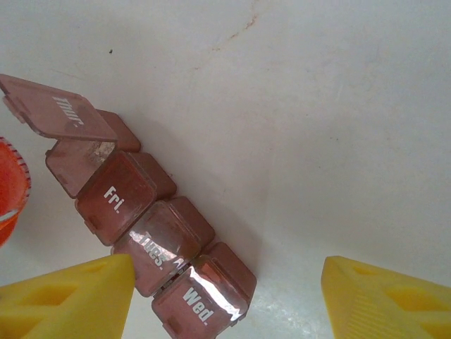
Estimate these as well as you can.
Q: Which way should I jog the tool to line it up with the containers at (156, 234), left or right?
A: left
